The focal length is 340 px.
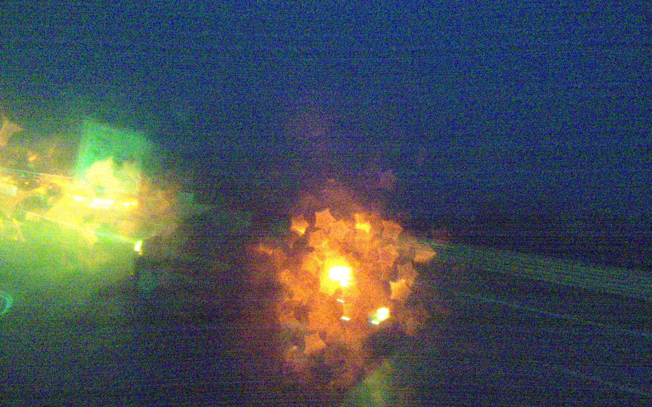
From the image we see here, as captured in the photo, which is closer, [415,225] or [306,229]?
[415,225]

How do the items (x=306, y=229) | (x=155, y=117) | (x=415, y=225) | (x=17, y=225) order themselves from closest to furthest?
(x=415, y=225)
(x=306, y=229)
(x=17, y=225)
(x=155, y=117)

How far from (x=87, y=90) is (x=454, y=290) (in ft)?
47.3

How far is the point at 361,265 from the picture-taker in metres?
3.02

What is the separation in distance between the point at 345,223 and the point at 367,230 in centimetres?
22

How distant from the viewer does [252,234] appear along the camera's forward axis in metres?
3.71

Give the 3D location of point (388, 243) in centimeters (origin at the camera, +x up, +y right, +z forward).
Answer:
(-27, 55, 299)

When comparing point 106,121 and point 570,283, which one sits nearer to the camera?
point 570,283

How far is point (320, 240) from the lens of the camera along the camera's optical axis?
3.43 metres

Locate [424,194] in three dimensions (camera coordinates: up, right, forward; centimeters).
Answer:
(14, 81, 279)

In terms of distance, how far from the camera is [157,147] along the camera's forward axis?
49.5 feet

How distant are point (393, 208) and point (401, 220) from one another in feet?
0.44

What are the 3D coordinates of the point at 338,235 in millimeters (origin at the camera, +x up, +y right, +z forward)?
(-212, 103, 3147)

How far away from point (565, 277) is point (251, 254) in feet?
33.7

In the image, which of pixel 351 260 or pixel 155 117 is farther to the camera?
pixel 155 117

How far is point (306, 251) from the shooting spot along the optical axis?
365 centimetres

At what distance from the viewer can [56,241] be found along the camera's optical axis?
773 cm

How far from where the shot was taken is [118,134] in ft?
44.6

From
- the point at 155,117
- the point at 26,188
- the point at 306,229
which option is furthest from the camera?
the point at 26,188

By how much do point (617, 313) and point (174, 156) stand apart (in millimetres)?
16902

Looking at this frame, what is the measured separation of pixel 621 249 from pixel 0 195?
50.9 metres

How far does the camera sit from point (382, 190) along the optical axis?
295cm

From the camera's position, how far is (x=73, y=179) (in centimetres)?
1352
